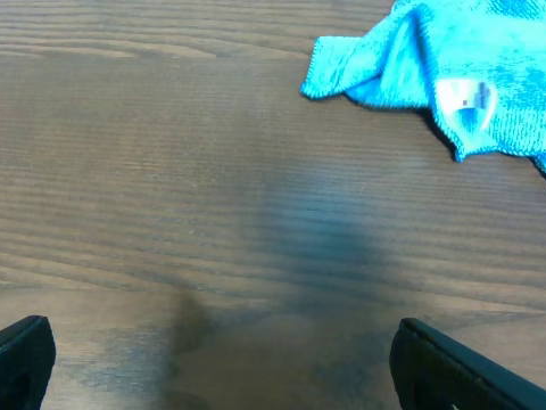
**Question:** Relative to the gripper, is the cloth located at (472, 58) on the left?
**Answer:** No

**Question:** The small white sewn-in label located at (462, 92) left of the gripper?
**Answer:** No

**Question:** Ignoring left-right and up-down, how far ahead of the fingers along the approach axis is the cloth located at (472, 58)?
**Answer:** 151 mm

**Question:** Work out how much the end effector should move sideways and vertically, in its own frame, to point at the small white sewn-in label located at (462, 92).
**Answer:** Right 142 mm and up 37 mm

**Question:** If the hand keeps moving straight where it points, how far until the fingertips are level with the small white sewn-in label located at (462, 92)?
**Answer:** 150 mm

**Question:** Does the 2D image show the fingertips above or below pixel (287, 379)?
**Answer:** Above

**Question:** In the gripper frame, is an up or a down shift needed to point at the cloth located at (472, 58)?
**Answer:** Up

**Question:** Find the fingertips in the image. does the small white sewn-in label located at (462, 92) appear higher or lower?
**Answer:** Higher

